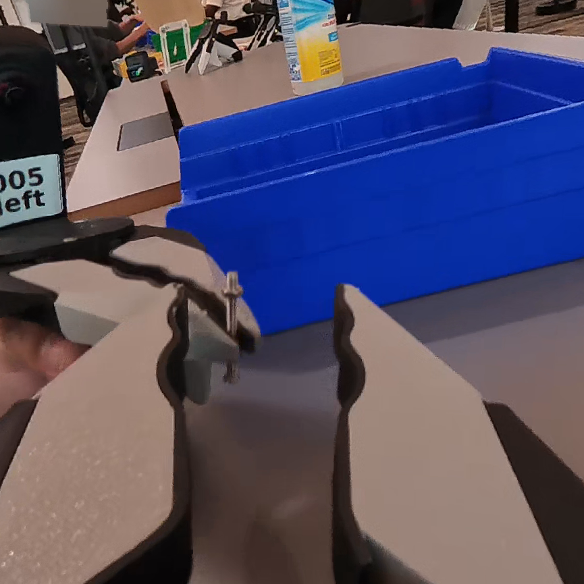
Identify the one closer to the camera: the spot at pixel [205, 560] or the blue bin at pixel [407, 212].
The spot at pixel [205, 560].
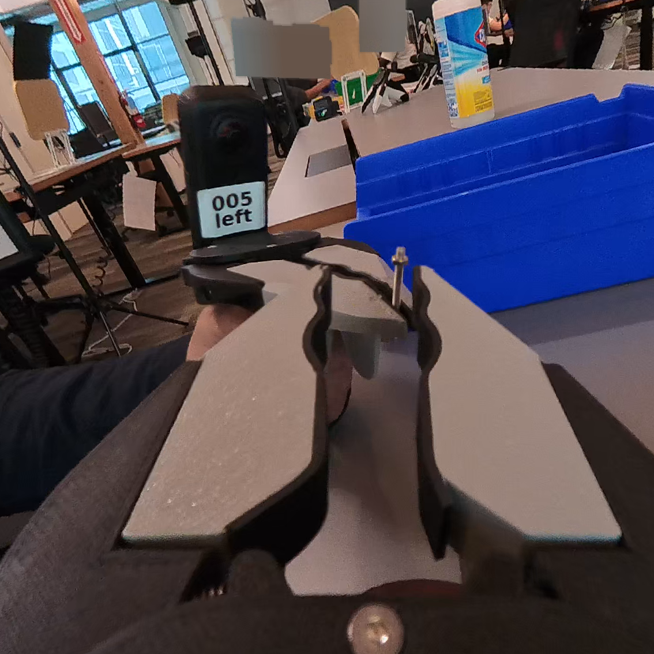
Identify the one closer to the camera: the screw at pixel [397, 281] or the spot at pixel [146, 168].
The screw at pixel [397, 281].
